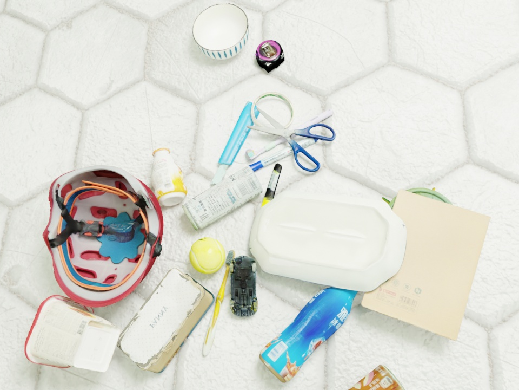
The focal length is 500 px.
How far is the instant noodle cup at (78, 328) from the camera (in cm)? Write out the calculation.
Opposite edges: (32, 323), (113, 354)
Real size: about 14.7 cm
Size in the image = sqrt((113 - 32)^2 + (354 - 323)^2) = 87 px
Distance = focal length * real size / size in the image = 500 * 14.7 / 87 = 84.5 cm
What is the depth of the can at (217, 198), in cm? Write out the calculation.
Opposite edges: (187, 218), (257, 177)
Real size: about 15.0 cm
Size in the image = sqrt((257 - 187)^2 + (218 - 177)^2) = 81 px
Distance = focal length * real size / size in the image = 500 * 15.0 / 81 = 92.6 cm
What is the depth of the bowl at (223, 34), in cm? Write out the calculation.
Opposite edges: (192, 31), (248, 31)
Real size: about 11.8 cm
Size in the image = 248 - 192 = 56 px
Distance = focal length * real size / size in the image = 500 * 11.8 / 56 = 105.4 cm
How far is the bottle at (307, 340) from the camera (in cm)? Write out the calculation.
Opposite edges: (354, 290), (275, 375)
Real size: about 19.1 cm
Size in the image = sqrt((354 - 275)^2 + (375 - 290)^2) = 116 px
Distance = focal length * real size / size in the image = 500 * 19.1 / 116 = 82.3 cm
